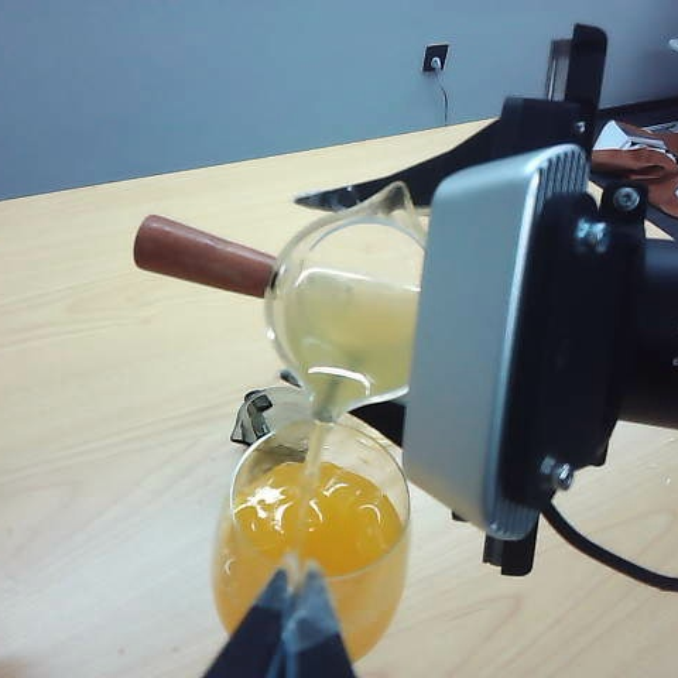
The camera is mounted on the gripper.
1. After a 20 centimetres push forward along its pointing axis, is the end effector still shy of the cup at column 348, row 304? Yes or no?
no
